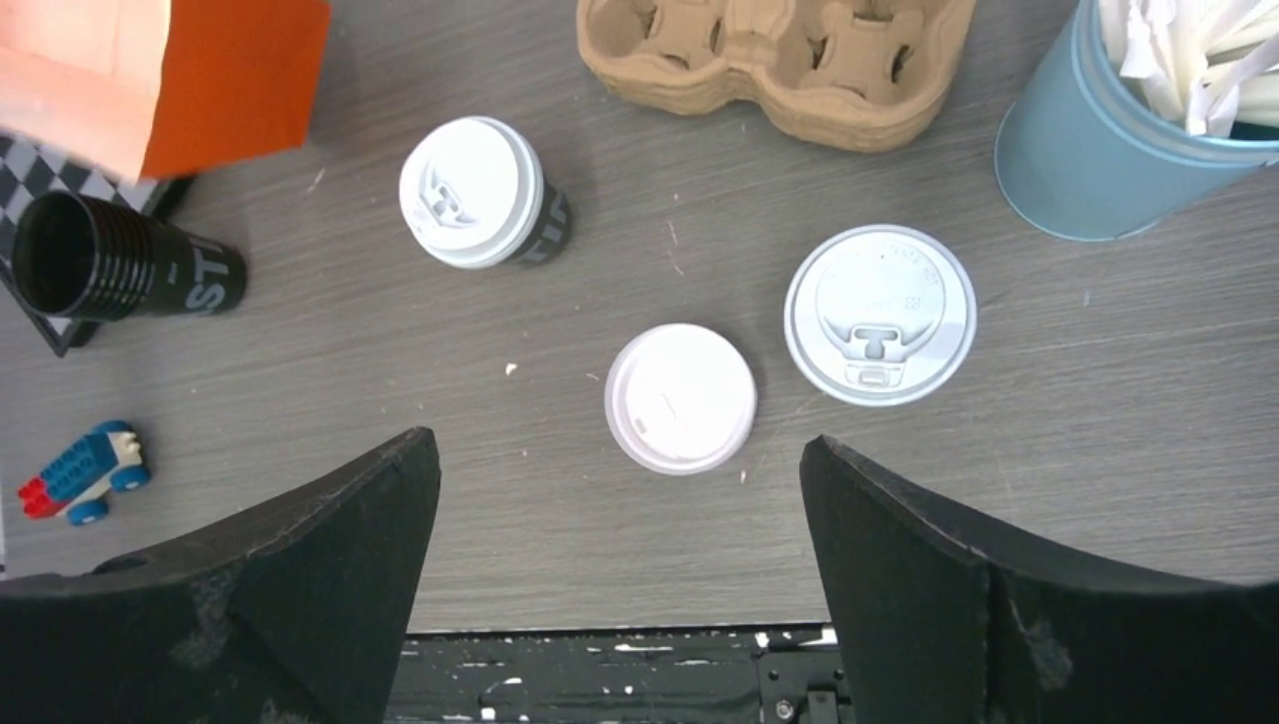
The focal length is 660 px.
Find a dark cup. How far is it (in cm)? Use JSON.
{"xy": [109, 267], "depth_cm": 44.2}
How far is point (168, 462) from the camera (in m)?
0.58
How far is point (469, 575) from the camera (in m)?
0.49
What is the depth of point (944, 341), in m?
0.30
